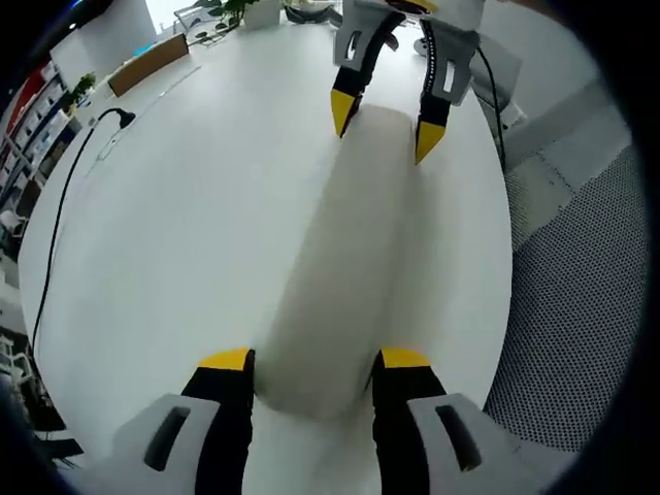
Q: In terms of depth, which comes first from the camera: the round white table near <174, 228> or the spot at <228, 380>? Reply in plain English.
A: Out of the round white table near <174, 228> and the spot at <228, 380>, closest to the camera is the spot at <228, 380>.
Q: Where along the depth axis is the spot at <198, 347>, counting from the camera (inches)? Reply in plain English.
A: In this image, the depth of the spot at <198, 347> is roughly 4.7 inches.
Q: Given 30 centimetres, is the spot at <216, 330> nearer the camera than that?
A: Yes.
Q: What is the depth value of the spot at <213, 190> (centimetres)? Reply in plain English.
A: The distance from the camera to the spot at <213, 190> is 16.4 centimetres.
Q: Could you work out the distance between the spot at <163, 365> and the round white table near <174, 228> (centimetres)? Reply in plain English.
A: In the real scene, the spot at <163, 365> and the round white table near <174, 228> are separated by 11.1 centimetres, point to point.
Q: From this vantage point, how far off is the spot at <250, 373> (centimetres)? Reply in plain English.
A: In camera coordinates, the spot at <250, 373> has a depth of 8.8 centimetres.
